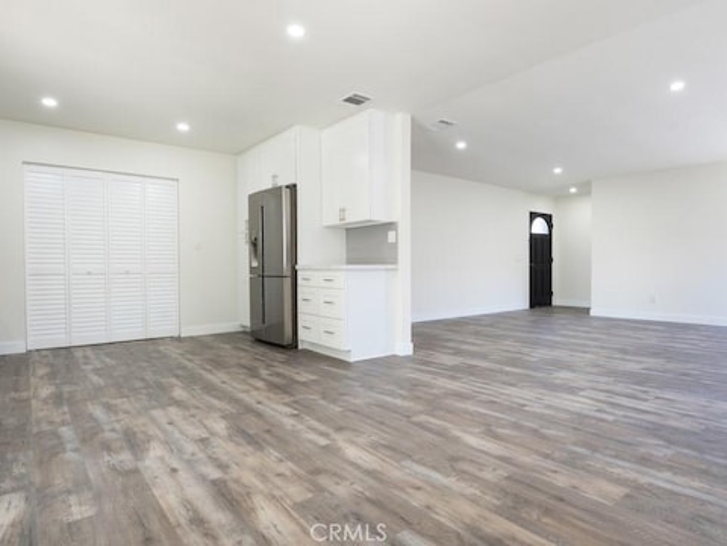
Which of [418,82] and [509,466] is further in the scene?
[418,82]

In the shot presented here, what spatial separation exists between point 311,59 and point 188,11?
0.90 metres

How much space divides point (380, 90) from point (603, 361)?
3351 millimetres

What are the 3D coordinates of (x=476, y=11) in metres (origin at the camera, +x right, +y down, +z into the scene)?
(0.72, -1.65, 2.66)

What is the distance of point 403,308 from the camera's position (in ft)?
15.1

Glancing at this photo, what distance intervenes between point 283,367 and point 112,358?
1.94 m

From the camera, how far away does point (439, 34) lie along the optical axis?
2946 mm

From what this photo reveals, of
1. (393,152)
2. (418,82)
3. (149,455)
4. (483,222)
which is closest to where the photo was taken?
(149,455)

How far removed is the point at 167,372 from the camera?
408cm

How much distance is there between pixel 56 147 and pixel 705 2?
6.41m

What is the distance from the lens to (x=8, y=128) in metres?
5.23

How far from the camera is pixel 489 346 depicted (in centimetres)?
491

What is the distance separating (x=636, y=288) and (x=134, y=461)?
25.5 ft

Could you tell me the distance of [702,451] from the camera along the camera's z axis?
1.99 m

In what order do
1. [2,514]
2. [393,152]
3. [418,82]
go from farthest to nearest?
1. [393,152]
2. [418,82]
3. [2,514]

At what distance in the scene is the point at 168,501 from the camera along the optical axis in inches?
71.5

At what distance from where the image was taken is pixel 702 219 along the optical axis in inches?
249

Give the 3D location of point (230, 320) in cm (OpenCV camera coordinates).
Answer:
(-189, 70, 653)

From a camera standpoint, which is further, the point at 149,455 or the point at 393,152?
the point at 393,152

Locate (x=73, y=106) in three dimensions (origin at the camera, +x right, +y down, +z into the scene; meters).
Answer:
(-2.89, -1.67, 4.71)

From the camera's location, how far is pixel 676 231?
6.64 meters

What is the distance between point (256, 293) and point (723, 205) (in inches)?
277

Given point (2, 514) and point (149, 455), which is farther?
point (149, 455)
